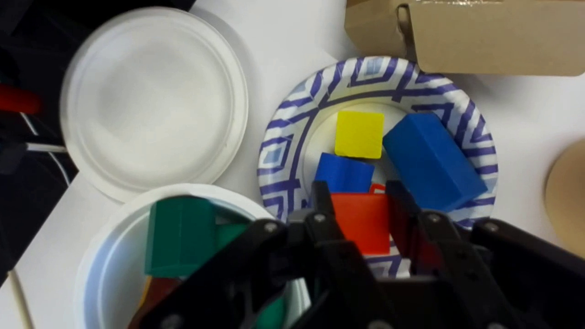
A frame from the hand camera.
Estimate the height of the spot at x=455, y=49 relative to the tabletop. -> 44 millimetres
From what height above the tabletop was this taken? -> 254 millimetres
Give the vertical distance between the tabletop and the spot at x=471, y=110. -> 38 millimetres
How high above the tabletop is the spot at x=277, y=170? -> 30 millimetres
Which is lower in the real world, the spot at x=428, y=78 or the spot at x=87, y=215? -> The spot at x=87, y=215
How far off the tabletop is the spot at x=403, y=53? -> 33 millimetres
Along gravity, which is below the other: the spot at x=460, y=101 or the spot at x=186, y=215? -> The spot at x=460, y=101
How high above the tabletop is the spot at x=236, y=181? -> 0 millimetres
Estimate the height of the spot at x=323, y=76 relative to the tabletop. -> 36 millimetres
